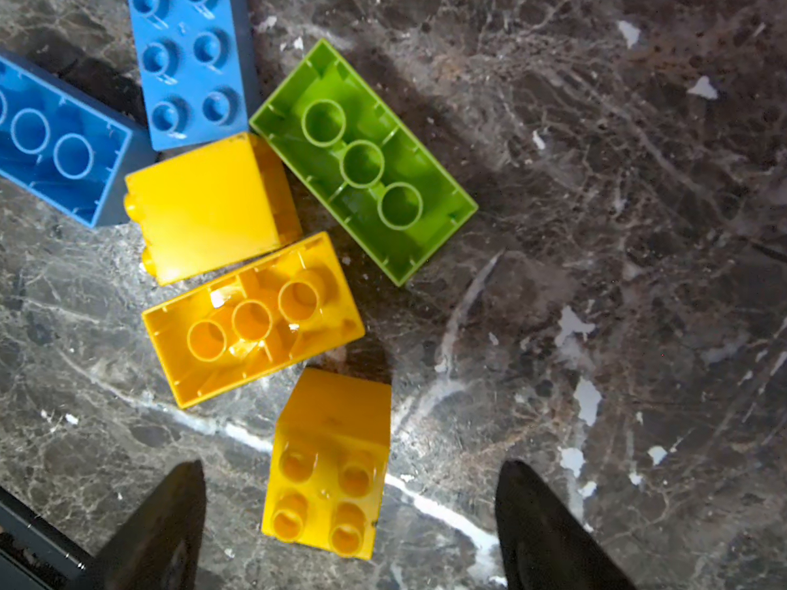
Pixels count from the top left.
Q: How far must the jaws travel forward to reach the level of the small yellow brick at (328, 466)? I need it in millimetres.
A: 18 millimetres ahead.
